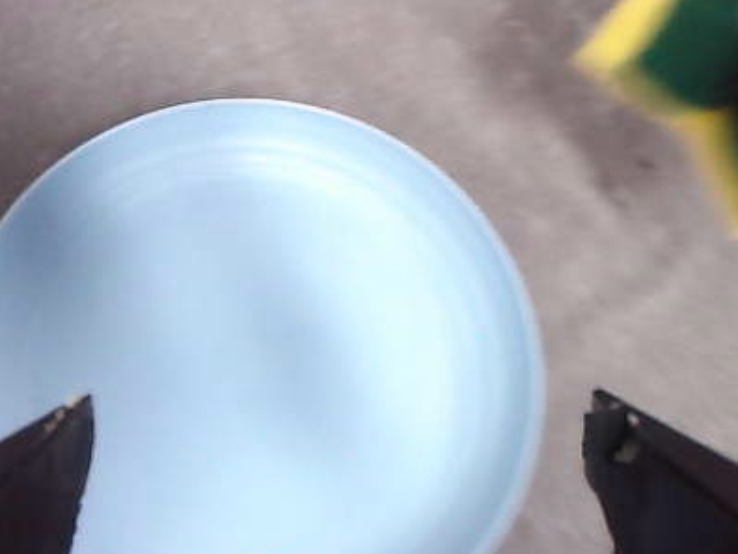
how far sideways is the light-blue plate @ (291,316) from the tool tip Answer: left 1.8cm
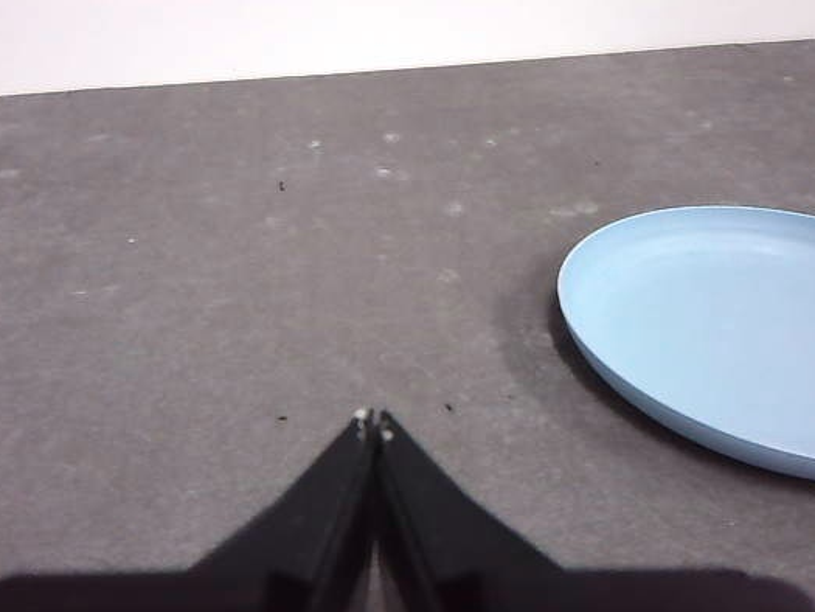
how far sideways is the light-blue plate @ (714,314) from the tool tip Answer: right 16.9cm
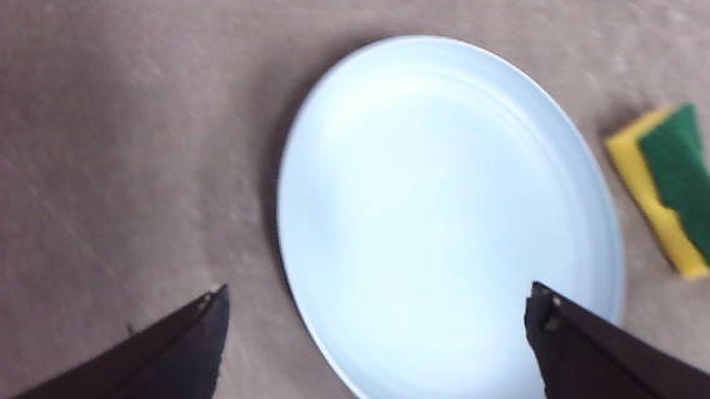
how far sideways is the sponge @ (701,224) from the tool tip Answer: right 19.7cm
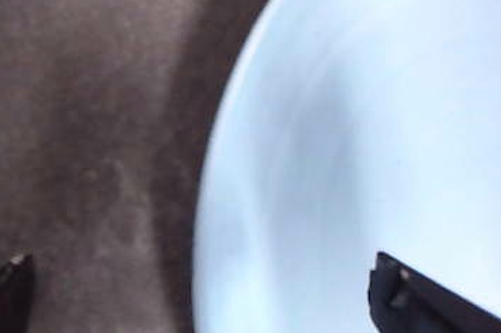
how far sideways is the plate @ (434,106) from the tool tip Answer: right 6.1cm
